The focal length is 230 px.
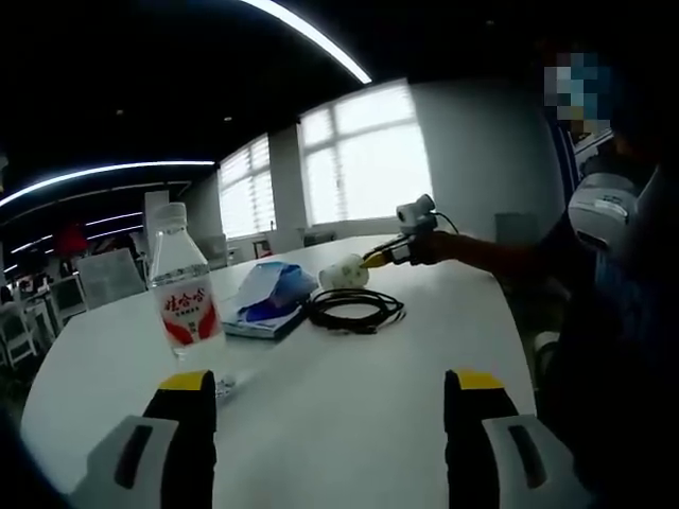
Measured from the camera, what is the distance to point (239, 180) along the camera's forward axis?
12.870ft

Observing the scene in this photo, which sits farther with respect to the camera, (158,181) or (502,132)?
(158,181)

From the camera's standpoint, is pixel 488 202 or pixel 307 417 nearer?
pixel 307 417

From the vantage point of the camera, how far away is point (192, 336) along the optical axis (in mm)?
144

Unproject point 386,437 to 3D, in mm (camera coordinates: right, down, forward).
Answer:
(33, 114, 118)

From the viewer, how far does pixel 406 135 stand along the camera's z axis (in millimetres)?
2211

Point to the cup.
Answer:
[343, 276]

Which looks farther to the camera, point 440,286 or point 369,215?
point 369,215

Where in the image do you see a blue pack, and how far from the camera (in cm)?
(271, 292), 33.0 cm

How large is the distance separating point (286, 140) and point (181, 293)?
366.2 cm

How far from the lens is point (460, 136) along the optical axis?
1.849 m

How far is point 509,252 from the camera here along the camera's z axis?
0.358 m

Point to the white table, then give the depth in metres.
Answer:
(350, 424), 0.135 metres

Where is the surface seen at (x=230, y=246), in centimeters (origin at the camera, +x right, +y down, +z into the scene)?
(-220.0, -47.3, 426.6)

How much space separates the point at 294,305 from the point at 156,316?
0.365 metres

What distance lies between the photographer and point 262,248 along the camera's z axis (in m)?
3.307

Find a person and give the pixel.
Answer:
[615, 308]

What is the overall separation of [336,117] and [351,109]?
24.8 centimetres

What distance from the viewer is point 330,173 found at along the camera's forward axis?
2.897 meters

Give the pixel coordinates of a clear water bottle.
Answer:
[183, 284]

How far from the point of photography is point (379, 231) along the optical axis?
8.830 feet

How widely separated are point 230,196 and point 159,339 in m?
4.624

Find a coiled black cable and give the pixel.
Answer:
(355, 310)
